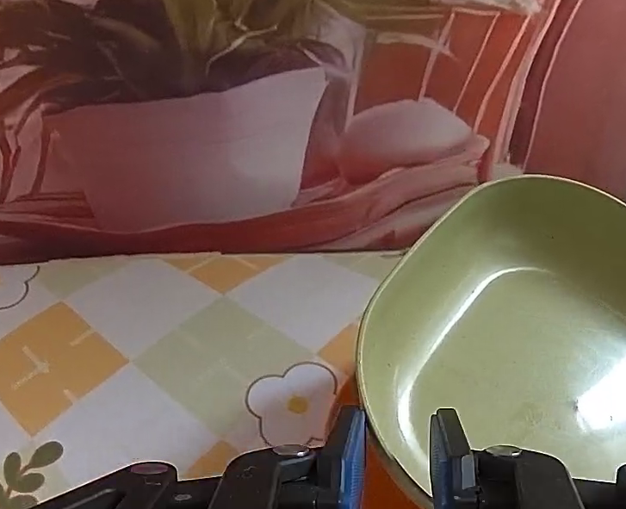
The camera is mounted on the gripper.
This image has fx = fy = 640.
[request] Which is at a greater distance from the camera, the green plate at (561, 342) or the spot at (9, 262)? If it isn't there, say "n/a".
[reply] The spot at (9, 262)
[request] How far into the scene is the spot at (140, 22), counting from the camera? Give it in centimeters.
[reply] 26.8 cm
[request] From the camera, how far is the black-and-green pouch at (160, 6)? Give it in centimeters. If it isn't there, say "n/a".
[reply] n/a
